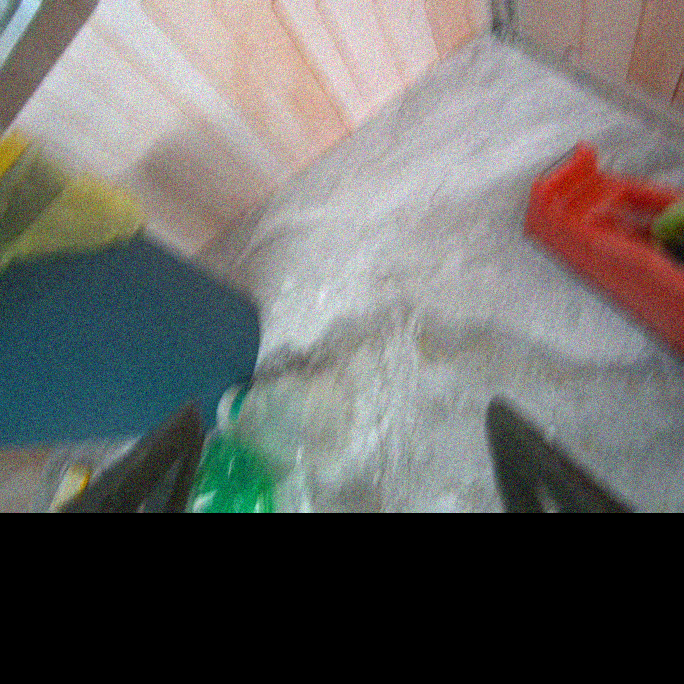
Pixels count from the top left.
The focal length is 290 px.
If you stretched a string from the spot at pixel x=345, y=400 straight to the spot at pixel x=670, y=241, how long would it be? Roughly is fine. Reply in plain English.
The distance is about 276 millimetres.
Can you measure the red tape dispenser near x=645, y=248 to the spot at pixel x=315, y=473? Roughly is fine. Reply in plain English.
The distance is about 315 millimetres.
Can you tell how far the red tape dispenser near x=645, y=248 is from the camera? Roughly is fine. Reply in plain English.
Around 169 millimetres.
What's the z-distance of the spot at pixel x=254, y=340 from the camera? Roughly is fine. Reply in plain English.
399 millimetres or so.
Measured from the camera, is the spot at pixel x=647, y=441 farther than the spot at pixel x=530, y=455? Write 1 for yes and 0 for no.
1
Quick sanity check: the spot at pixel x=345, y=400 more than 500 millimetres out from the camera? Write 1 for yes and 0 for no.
0
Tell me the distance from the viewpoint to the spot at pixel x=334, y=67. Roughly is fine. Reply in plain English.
Maybe 469 millimetres.
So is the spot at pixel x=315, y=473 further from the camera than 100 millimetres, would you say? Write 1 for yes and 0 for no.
1
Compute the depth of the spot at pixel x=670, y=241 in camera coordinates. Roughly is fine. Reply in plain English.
About 166 millimetres from the camera.
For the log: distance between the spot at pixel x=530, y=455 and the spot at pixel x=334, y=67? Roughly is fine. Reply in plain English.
The distance is about 526 millimetres.
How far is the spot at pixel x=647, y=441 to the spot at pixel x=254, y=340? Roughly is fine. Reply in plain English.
About 381 millimetres apart.
